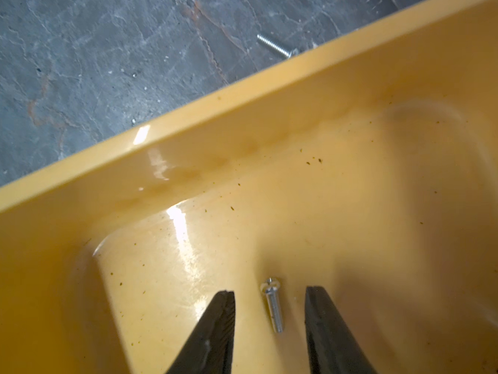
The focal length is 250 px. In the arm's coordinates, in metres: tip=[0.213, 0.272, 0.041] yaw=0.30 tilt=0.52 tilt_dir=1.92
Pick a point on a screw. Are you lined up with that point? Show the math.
Screw: pixel (269, 288)
Where the gripper would land: (273, 280)
Error right in the picture ≈ -0.002 m
Error up in the picture ≈ -0.004 m
Picture right, in the arm's axes = (cos(yaw), sin(yaw)) = (cos(0.30), sin(0.30)) = (0.955, 0.296)
Picture up, in the arm's axes = (-sin(yaw), cos(yaw)) = (-0.296, 0.955)
Move = error right × picture right + error up × picture up = -0.002 × (0.955, 0.296) + (-0.004) × (-0.296, 0.955) = (-0.001, -0.004) m
Target = tip + move = (0.213, 0.272) + (-0.001, -0.004) = (0.212, 0.268) m
Length of the move = √((-0.001)² + (-0.004)²) = 0.004 m
Lined up (within 0.02 m)? 0.004 < 0.02, so yes
